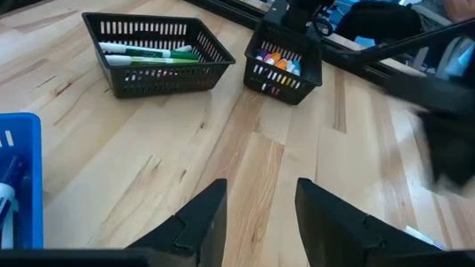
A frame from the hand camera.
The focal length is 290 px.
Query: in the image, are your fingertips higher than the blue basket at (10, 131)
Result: no
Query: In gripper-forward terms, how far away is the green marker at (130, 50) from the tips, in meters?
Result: 0.270 meters
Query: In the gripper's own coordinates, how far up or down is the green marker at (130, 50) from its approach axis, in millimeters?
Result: 43 millimeters up
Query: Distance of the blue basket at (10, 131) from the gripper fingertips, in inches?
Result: 8.0 inches
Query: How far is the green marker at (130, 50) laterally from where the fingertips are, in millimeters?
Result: 142 millimeters left
